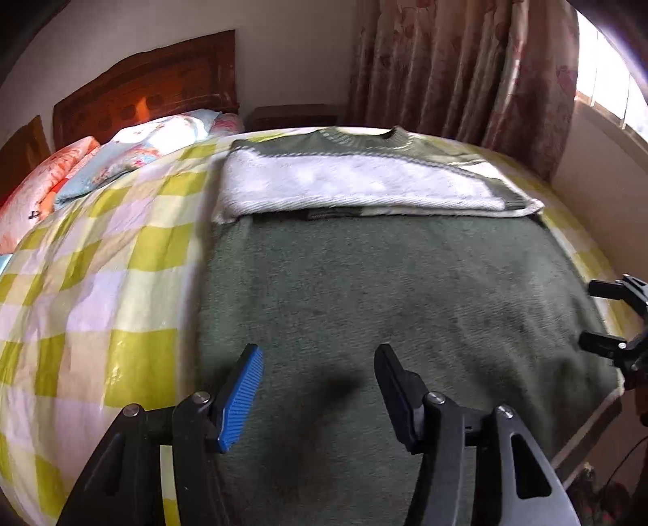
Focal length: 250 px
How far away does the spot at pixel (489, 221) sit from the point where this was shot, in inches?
Somewhere near 8.9 in.

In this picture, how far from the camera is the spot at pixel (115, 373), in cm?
Roughly 11.3 cm from the viewpoint.

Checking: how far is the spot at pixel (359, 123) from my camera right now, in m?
It's about 1.269 m away.

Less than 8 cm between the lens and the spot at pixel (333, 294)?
No.

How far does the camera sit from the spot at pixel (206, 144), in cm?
About 33.8 cm.

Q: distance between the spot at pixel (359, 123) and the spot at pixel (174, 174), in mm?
About 1369 mm apart.

